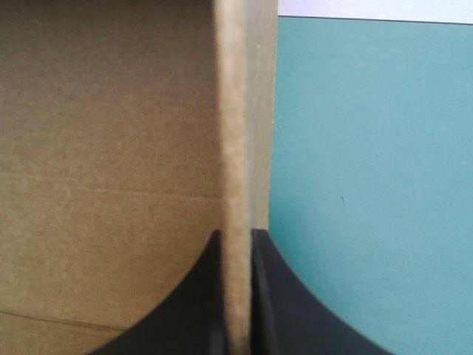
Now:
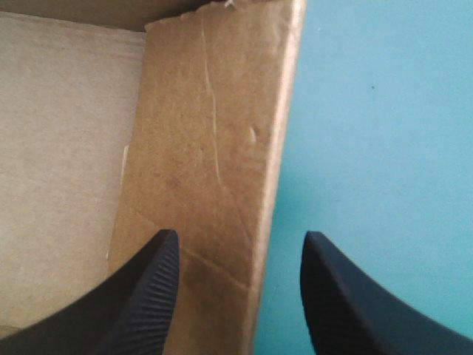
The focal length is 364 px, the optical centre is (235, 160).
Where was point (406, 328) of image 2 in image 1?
on the gripper
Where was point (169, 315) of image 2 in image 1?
on the gripper
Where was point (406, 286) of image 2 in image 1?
[386, 319]
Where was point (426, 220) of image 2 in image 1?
[393, 275]
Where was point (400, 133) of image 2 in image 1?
[370, 222]
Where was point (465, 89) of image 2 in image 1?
[405, 197]
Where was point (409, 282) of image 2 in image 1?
[387, 316]
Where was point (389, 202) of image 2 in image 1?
[369, 263]
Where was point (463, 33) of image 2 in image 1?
[399, 168]
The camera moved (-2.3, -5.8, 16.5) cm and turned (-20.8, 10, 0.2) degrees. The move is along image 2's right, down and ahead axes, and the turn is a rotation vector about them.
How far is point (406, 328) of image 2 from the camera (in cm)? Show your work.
In image 1: it moves with the camera, so can't triangulate
Depth ≈ 6.8 cm
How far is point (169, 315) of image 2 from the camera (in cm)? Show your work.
In image 1: it moves with the camera, so can't triangulate
Depth ≈ 10.9 cm
